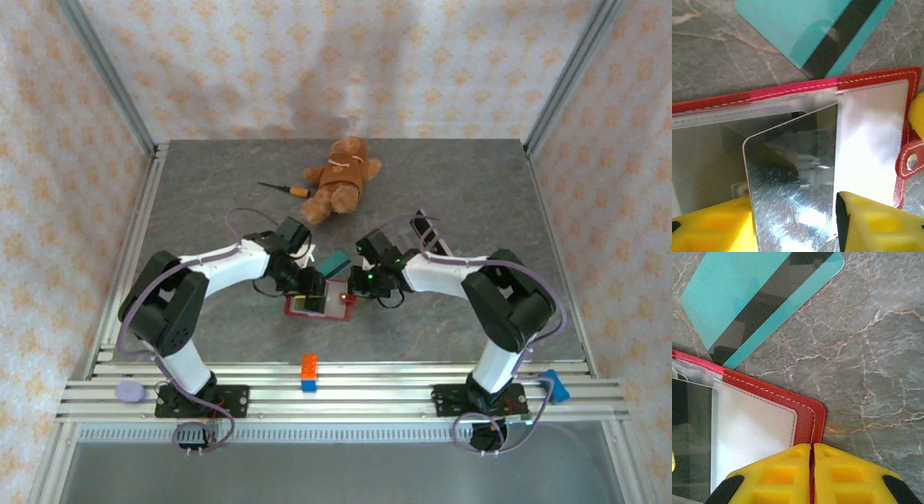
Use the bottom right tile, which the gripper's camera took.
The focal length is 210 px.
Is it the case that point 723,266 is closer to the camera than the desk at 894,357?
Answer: No
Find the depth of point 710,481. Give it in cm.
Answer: Roughly 13.1 cm
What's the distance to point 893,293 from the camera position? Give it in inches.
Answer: Roughly 2.5 in
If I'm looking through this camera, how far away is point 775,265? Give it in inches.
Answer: Roughly 3.3 in
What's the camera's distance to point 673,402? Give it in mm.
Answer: Roughly 117 mm
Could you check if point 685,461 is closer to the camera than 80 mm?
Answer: No
